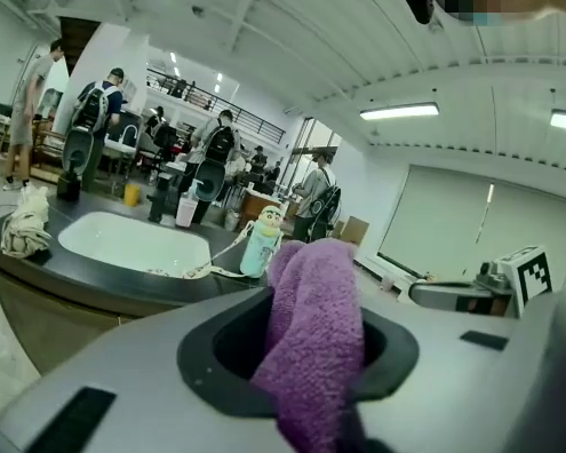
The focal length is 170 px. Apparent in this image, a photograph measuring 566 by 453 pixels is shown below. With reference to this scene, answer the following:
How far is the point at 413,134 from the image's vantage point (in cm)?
243.5

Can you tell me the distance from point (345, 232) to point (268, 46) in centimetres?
402.3

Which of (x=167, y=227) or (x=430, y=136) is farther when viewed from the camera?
(x=430, y=136)

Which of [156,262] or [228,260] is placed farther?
[228,260]

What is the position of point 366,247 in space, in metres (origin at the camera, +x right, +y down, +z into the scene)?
(1.873, 0.510, 3.680)

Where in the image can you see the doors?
[40,318]

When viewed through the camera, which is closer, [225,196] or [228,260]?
[228,260]

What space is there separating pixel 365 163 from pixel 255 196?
9.747 feet

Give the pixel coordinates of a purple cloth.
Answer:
(315,352)

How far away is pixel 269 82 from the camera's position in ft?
7.58

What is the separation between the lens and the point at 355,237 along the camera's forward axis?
389.0 cm

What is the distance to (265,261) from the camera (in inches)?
20.03

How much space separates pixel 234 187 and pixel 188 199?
267.9cm

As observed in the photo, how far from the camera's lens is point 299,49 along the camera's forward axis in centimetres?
157.5

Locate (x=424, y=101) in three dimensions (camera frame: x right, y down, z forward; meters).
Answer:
(1.827, -1.554, 1.459)

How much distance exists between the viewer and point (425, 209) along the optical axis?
279.6 centimetres

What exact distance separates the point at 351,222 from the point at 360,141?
1.99 m

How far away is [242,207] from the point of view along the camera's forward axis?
2890 millimetres

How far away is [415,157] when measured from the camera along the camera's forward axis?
287.1 cm
